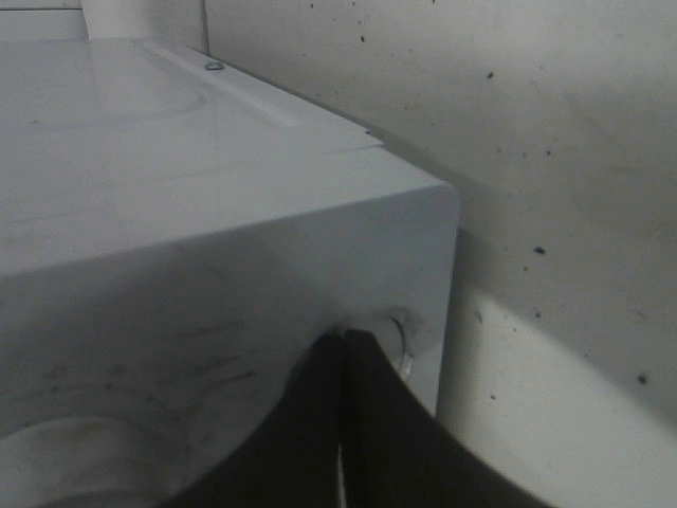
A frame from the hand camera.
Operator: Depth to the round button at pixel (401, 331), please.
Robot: 12.7 centimeters
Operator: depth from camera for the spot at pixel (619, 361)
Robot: 11.3 centimeters
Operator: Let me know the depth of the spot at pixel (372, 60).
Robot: 17.2 centimeters
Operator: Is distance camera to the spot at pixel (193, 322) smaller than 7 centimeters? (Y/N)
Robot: N
